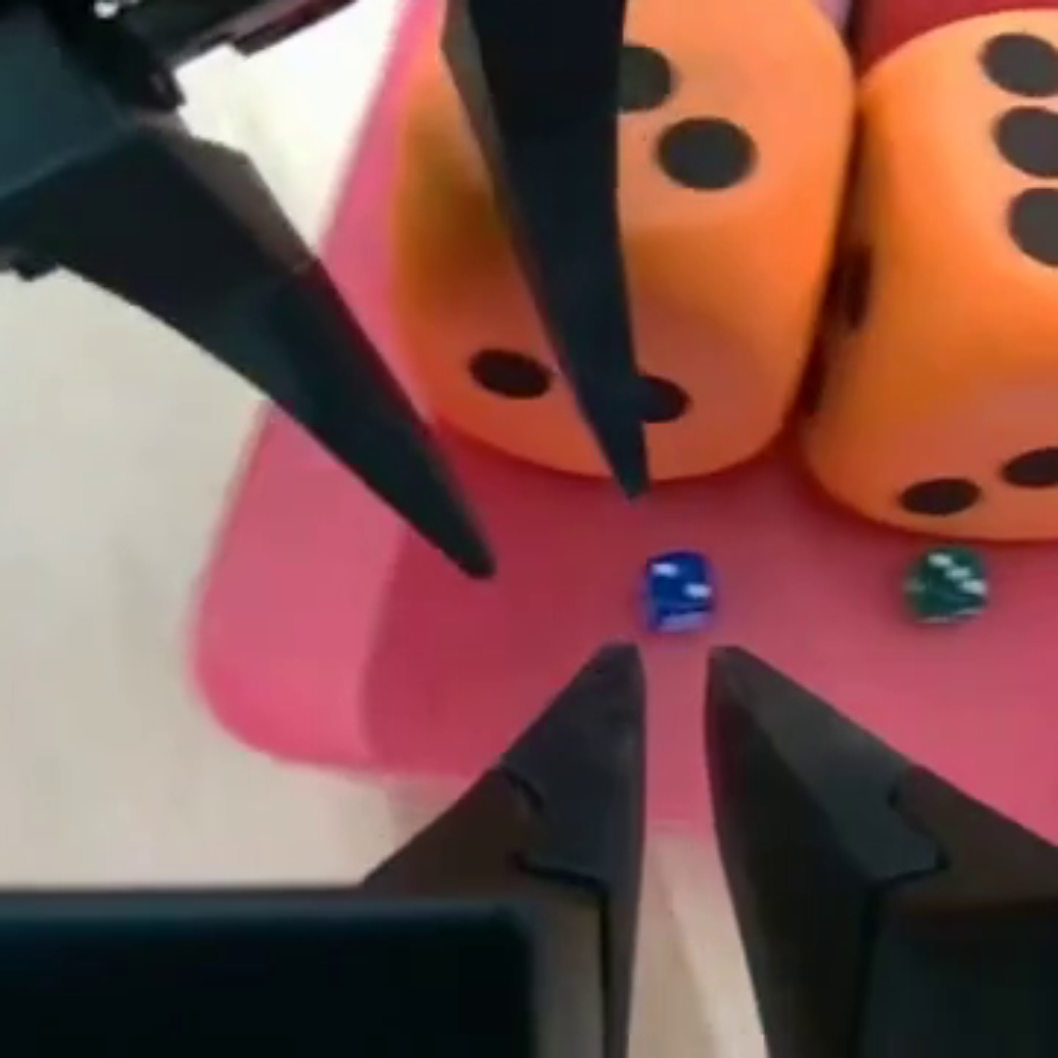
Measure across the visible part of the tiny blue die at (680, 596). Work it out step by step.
Real size ≈ 1.6 cm
Opposite edges: (680, 553), (680, 630)
Apparent size = 630 - 553 = 77 px
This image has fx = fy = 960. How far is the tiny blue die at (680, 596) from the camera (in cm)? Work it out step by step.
Depth = focal length × real size / apparent size = 960 × 1.6 / 77 = 19.9 cm
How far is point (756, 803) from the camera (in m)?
0.085
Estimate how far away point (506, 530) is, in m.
0.217
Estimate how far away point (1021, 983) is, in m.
0.044
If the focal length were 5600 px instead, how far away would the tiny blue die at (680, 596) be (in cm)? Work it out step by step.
Depth = focal length × real size / apparent size = 5600 × 1.6 / 77 = 116.4 cm
